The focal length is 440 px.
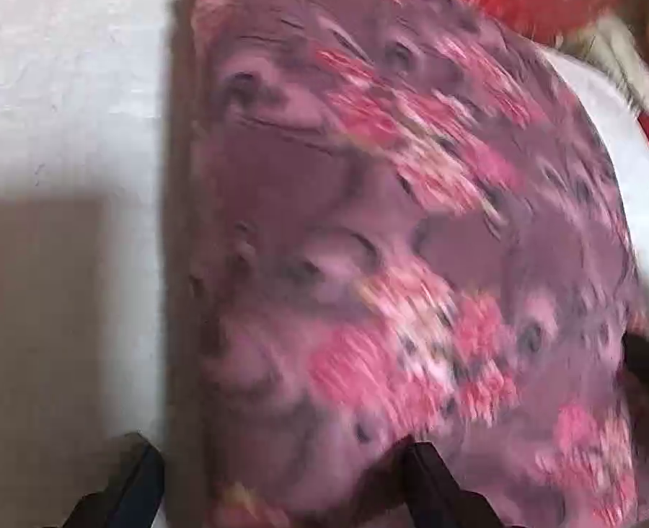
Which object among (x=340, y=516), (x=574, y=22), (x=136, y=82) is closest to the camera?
(x=340, y=516)

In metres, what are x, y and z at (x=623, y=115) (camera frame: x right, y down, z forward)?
(0.318, -0.171, 0.376)

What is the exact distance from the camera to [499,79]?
7.40 inches

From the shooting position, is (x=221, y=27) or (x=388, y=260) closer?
(x=388, y=260)

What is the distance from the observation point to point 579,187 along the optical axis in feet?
0.60

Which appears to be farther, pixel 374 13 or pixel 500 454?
pixel 374 13

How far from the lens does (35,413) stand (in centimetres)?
9.3

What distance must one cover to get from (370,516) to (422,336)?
47mm

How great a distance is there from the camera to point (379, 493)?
9.6 cm

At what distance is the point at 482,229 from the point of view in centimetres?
13.2

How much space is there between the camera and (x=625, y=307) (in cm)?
18.0

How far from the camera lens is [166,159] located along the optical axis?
0.473 ft

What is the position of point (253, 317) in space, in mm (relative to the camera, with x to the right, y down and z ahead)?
(-15, 12, 95)

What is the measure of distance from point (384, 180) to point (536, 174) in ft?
0.28

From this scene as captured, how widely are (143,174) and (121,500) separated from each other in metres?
0.10

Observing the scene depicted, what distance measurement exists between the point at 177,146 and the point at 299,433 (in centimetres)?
10.9

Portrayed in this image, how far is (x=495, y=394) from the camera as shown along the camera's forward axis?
122mm

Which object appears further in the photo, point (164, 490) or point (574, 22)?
point (574, 22)

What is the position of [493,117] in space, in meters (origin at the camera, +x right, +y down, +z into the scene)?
(0.070, -0.062, 0.168)

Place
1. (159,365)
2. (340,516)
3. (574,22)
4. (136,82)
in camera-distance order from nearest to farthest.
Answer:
(340,516)
(159,365)
(136,82)
(574,22)

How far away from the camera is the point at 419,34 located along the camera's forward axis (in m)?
0.17

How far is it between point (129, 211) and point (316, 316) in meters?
0.07

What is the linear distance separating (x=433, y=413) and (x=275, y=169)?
0.07 metres
